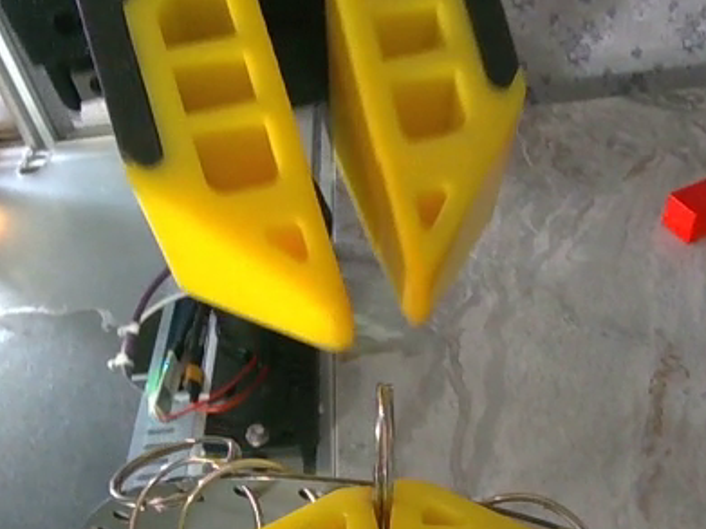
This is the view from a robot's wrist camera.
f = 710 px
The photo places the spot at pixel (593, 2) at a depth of 663 millimetres.
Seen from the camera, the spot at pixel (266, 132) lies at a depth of 106 millimetres.
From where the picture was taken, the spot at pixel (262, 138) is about 107 millimetres away.
